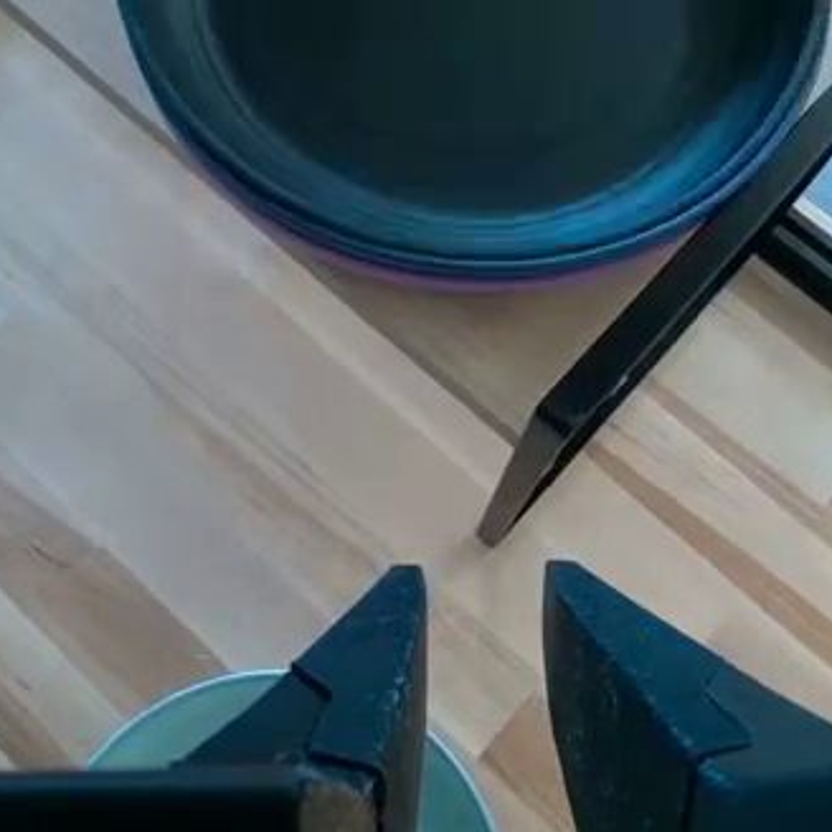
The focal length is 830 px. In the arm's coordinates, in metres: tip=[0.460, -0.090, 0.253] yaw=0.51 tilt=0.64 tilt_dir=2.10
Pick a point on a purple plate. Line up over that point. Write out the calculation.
Purple plate: pixel (457, 277)
Going straight down, the gripper lands at: (441, 668)
Offset right in the image ≈ 0.001 m
Offset up in the image ≈ 0.090 m
Image right, in the arm's axes = (cos(yaw), sin(yaw)) = (cos(0.51), sin(0.51)) = (0.873, 0.488)
Image up, in the arm's axes = (-sin(yaw), cos(yaw)) = (-0.488, 0.873)
Move = offset right × image right + offset up × image up = 0.001 × (0.873, 0.488) + 0.090 × (-0.488, 0.873) = (-0.043, 0.079) m
Target = tip + move = (0.460, -0.090) + (-0.043, 0.079) = (0.417, -0.011) m
Length of the move = √((-0.043)² + 0.079²) = 0.090 m
Lined up to begin with (within 0.02 m)? 0.090 ≥ 0.02, so no
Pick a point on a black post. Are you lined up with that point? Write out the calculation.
Black post: pixel (696, 280)
Going straight down, the gripper lands at: (441, 668)
Offset right in the image ≈ 0.061 m
Offset up in the image ≈ 0.089 m
Image right, in the arm's axes = (cos(yaw), sin(yaw)) = (cos(0.51), sin(0.51)) = (0.873, 0.488)
Image up, in the arm's axes = (-sin(yaw), cos(yaw)) = (-0.488, 0.873)
Move = offset right × image right + offset up × image up = 0.061 × (0.873, 0.488) + 0.089 × (-0.488, 0.873) = (0.010, 0.107) m
Target = tip + move = (0.460, -0.090) + (0.010, 0.107) = (0.470, 0.017) m
Length of the move = √(0.010² + 0.107²) = 0.107 m
Lined up (within 0.02 m)? 0.107 ≥ 0.02, so no
